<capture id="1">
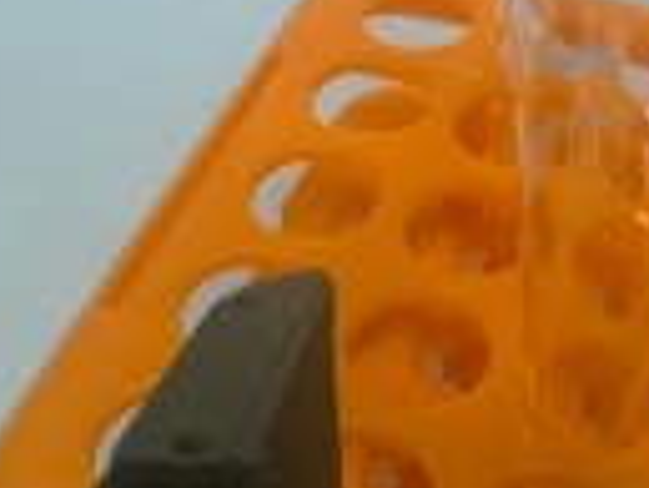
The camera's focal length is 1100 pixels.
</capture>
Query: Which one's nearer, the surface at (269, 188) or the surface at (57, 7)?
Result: surface at (269, 188)
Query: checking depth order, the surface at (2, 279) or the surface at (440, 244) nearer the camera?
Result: surface at (440, 244)
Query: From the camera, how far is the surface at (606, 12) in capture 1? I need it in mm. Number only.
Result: 81
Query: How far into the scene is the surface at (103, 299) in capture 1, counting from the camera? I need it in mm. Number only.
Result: 146
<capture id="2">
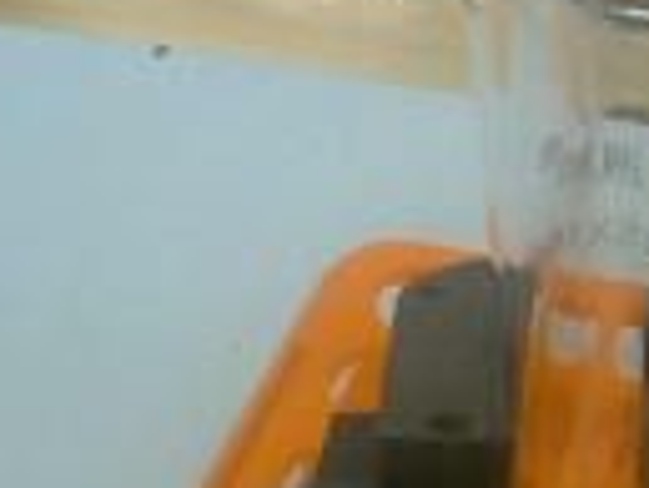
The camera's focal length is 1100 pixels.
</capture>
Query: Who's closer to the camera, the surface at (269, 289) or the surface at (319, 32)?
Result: surface at (269, 289)
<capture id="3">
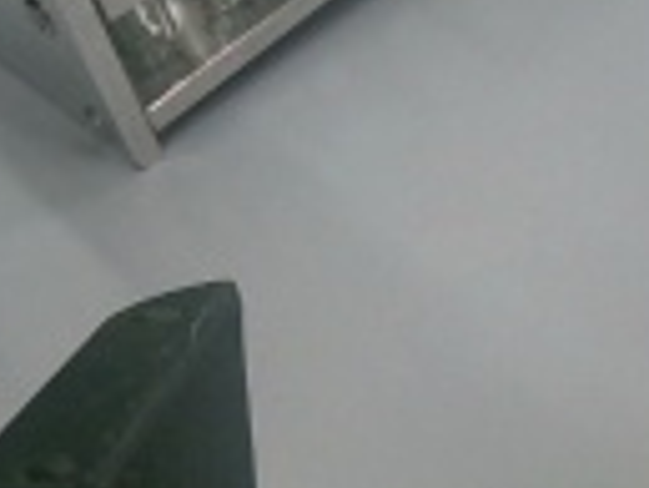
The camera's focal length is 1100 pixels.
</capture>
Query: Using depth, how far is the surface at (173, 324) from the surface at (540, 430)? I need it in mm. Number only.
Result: 115
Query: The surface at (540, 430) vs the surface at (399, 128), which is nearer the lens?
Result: surface at (540, 430)
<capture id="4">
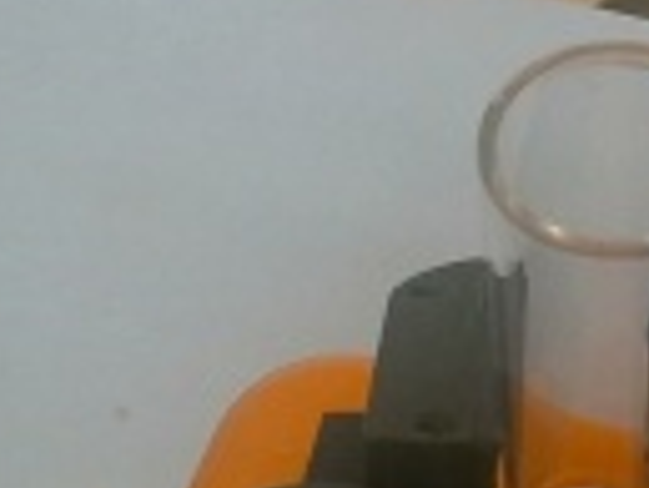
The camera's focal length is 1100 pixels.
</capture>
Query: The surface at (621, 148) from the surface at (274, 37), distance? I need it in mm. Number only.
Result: 164
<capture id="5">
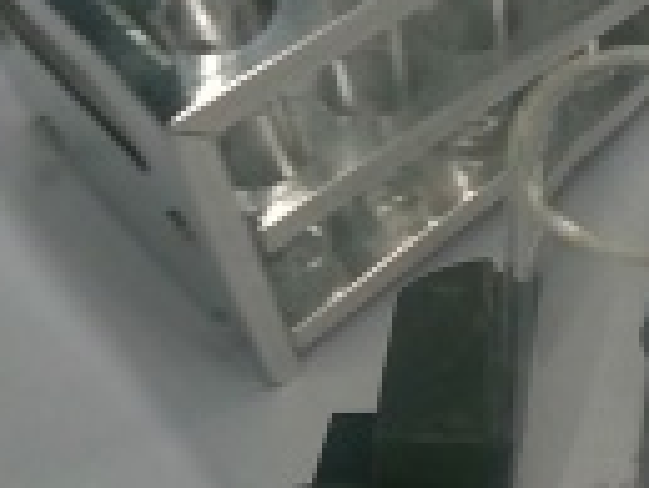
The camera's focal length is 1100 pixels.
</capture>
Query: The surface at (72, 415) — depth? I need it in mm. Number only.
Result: 221
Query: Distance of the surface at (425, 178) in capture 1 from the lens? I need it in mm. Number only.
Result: 156
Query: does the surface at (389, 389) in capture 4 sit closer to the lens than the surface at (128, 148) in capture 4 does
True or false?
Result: true
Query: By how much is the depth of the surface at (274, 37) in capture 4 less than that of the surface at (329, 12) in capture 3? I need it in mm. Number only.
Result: 48
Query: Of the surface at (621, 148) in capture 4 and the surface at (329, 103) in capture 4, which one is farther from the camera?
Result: surface at (329, 103) in capture 4
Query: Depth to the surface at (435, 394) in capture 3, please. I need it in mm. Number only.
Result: 204
